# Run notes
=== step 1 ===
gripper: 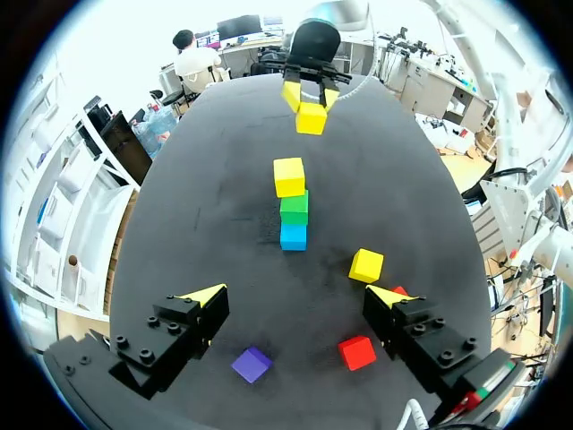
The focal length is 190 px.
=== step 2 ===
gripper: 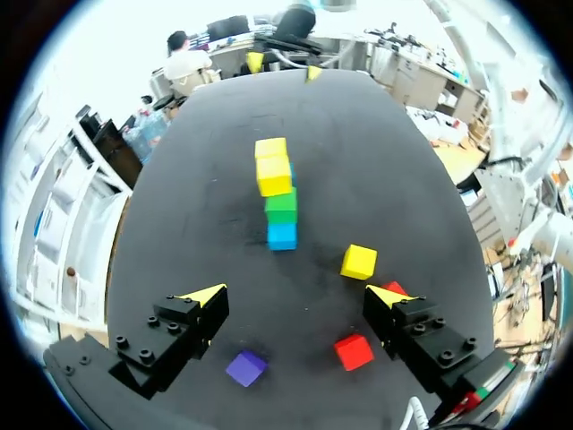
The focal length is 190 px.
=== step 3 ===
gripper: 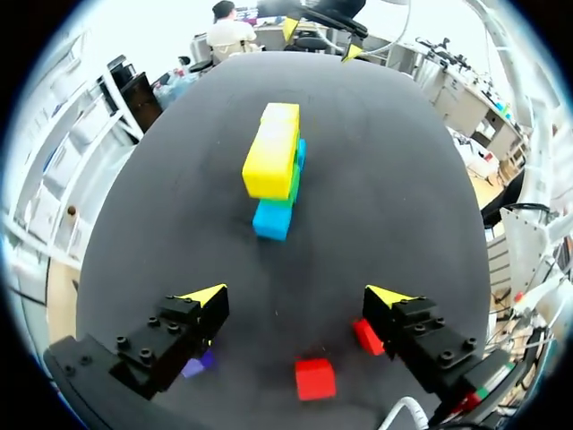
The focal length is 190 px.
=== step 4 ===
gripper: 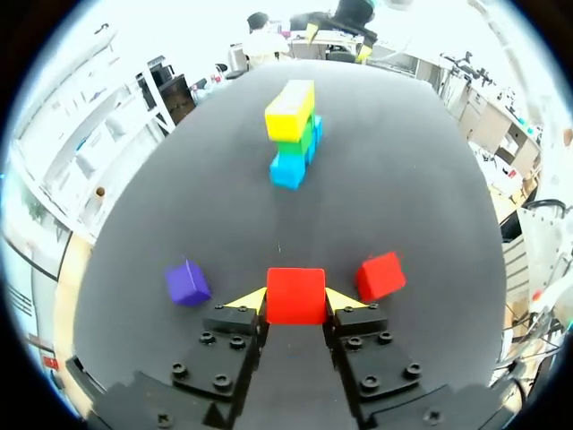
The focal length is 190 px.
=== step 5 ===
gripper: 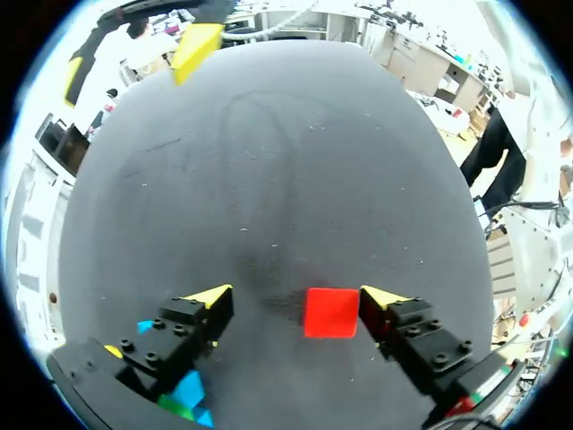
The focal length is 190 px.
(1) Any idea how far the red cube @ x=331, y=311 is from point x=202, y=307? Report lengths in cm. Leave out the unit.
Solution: 7.1
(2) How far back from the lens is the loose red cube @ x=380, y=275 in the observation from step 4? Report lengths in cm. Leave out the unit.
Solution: 13.4
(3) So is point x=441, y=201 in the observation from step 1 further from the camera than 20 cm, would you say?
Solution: yes
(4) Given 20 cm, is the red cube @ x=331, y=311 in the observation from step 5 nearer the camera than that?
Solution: yes
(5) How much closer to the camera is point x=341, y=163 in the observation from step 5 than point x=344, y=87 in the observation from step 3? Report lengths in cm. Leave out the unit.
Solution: 17.2
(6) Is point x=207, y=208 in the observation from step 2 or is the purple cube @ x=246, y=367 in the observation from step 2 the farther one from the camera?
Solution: point x=207, y=208 in the observation from step 2
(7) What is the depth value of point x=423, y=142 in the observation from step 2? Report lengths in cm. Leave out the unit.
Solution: 33.8
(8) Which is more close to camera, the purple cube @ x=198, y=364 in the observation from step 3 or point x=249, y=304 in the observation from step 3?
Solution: purple cube @ x=198, y=364 in the observation from step 3
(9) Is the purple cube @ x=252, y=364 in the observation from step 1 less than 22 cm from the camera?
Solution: yes
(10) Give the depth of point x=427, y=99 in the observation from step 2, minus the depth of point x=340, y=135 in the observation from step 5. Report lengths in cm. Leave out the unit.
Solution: 111.4
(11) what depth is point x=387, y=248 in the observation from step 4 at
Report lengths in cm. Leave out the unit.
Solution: 17.5
